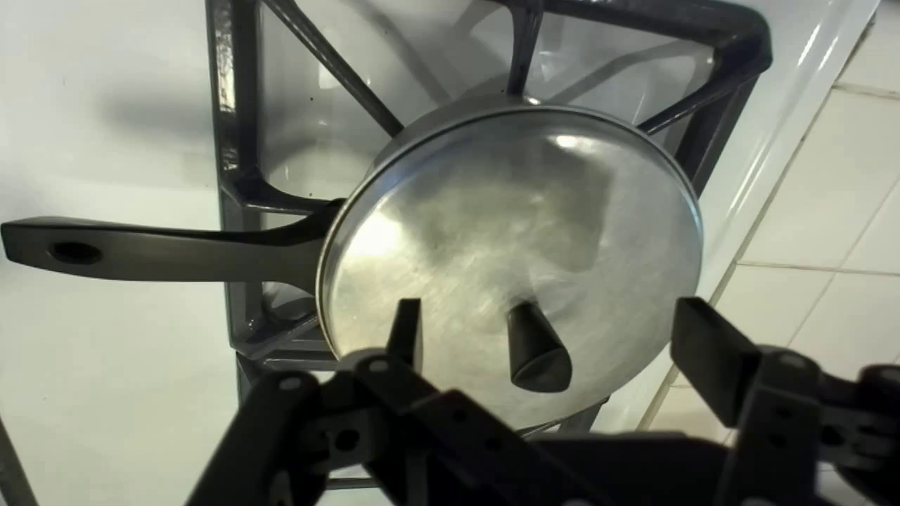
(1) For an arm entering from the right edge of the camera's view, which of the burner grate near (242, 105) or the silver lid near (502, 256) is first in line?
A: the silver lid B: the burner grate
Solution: A: the silver lid
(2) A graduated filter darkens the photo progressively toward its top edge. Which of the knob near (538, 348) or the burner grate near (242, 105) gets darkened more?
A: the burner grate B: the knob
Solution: A: the burner grate
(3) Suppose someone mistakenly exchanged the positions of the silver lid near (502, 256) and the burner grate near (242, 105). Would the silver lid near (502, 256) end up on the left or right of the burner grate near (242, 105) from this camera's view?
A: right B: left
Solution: B: left
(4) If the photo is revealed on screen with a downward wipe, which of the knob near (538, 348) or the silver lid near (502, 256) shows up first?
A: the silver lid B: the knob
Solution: A: the silver lid
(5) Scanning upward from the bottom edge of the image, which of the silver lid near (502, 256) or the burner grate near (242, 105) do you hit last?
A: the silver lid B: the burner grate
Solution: B: the burner grate
